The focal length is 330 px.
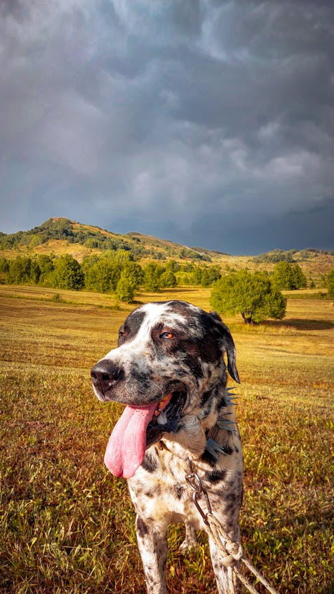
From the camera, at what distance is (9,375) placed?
883cm

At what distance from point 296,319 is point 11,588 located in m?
64.5

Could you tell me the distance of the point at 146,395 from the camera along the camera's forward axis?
244 cm

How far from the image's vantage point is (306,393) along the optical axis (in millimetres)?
14469

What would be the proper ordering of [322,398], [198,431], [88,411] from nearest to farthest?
[198,431], [88,411], [322,398]

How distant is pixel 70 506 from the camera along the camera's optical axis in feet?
11.5

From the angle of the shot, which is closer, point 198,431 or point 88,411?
point 198,431

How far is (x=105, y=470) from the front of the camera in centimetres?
436

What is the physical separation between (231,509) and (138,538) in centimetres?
85

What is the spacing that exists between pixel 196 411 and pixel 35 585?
1.88 metres

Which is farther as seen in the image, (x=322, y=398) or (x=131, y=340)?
(x=322, y=398)

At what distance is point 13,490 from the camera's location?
11.9ft

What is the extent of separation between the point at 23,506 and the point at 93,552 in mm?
932

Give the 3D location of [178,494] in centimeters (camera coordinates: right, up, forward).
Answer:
(10, -161, 268)

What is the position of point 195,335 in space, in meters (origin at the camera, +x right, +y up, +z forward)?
(0.26, -0.35, 2.99)

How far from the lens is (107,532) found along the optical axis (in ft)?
10.7

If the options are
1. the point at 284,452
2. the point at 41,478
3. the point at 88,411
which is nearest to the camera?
the point at 41,478

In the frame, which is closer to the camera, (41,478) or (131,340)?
(131,340)

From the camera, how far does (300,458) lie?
5266 mm

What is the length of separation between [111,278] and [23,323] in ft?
172

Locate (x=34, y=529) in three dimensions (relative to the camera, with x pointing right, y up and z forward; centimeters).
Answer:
(-126, -222, 313)

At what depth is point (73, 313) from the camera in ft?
145

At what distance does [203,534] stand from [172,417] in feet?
6.29
